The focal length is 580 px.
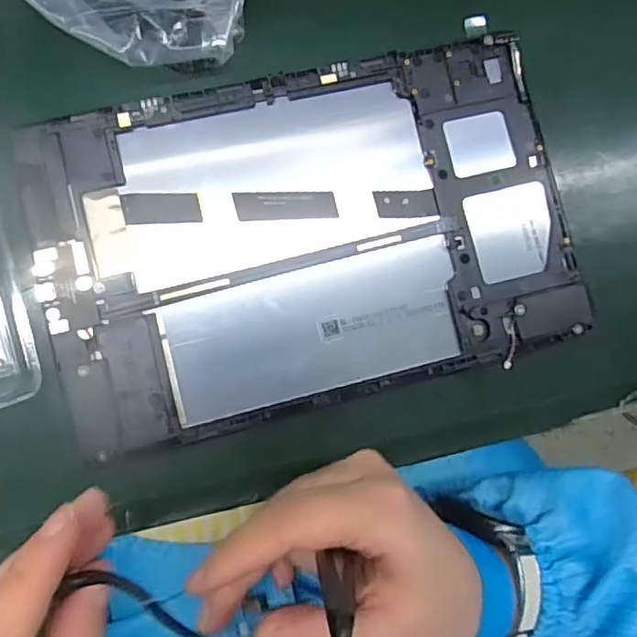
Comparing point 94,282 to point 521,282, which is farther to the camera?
point 521,282

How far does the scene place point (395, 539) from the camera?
0.213 m

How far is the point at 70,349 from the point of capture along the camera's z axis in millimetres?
242

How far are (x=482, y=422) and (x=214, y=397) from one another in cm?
13.6

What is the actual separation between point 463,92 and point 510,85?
0.078ft

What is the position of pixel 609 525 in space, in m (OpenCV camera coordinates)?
(0.134, 0.095, 0.293)

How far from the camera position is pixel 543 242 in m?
0.285

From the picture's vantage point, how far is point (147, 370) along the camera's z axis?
248mm

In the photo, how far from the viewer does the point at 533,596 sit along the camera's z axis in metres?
0.265

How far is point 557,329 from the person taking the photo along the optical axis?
0.287 metres

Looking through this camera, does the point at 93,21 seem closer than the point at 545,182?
Yes

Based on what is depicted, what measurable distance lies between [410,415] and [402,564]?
0.316ft

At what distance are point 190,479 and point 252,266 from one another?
0.342ft

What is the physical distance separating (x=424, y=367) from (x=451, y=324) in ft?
0.077

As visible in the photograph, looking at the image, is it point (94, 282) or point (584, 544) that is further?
point (584, 544)

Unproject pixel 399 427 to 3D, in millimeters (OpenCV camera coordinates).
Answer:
(40, 53, 300)

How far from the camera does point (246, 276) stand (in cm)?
25.8

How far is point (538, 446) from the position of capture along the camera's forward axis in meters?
1.119

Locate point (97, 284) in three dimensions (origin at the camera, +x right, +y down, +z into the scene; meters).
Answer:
(-0.095, -0.015, 0.244)

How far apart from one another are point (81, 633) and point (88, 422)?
0.089 metres

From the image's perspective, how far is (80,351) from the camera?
0.242 m
